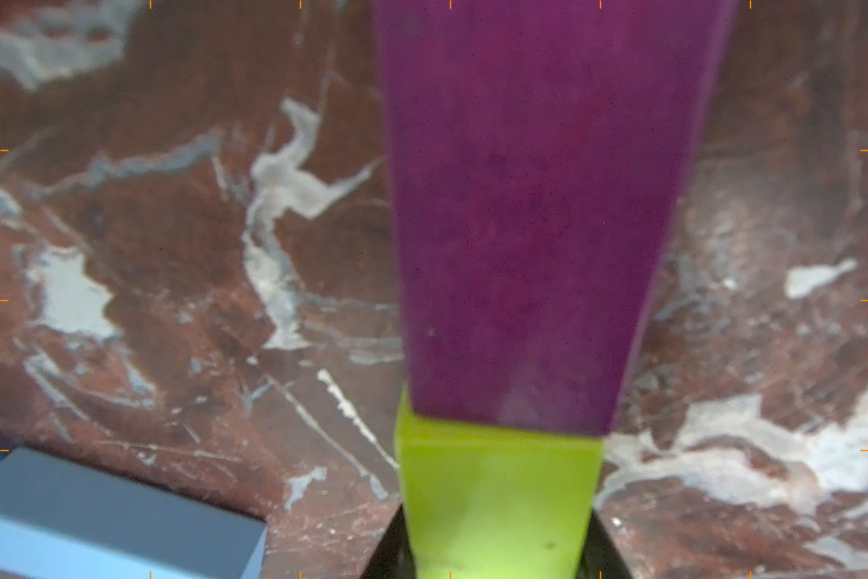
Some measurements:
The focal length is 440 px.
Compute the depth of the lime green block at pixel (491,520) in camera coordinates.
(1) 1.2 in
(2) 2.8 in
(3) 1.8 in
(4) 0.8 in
2
